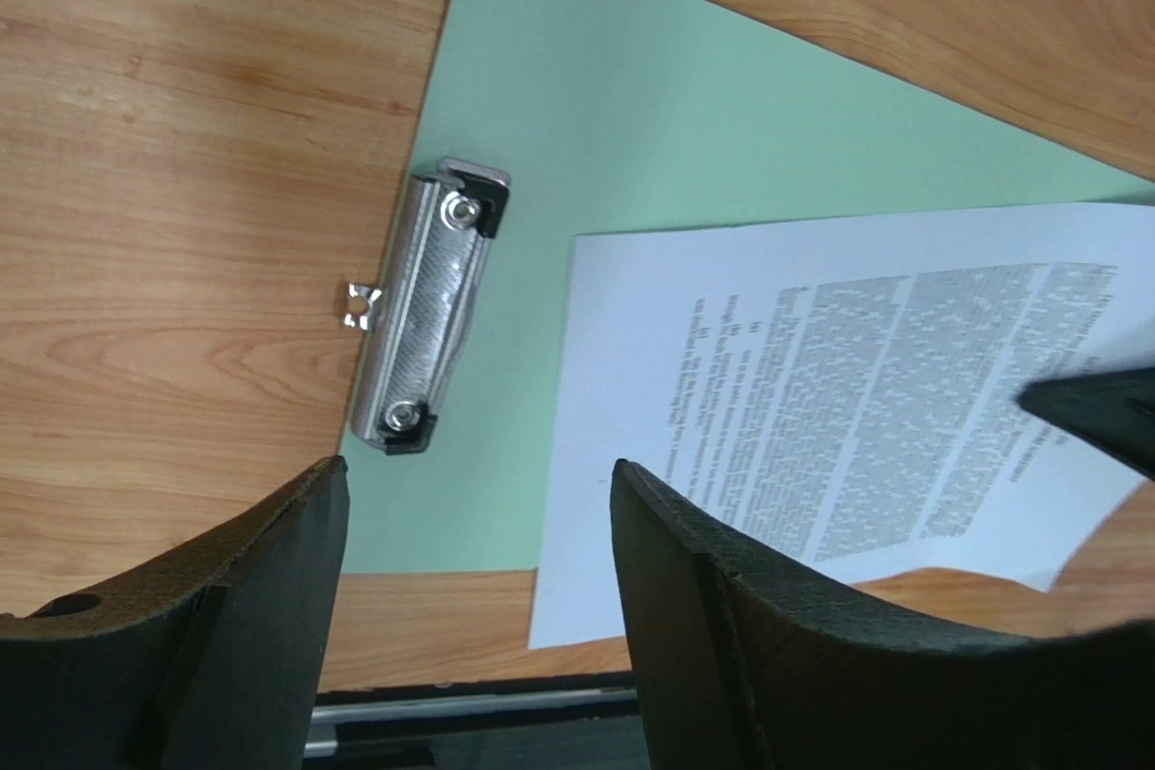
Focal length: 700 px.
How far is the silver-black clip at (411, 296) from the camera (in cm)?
22.9
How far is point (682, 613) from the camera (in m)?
0.10
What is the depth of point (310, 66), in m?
0.18
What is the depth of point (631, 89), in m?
0.20
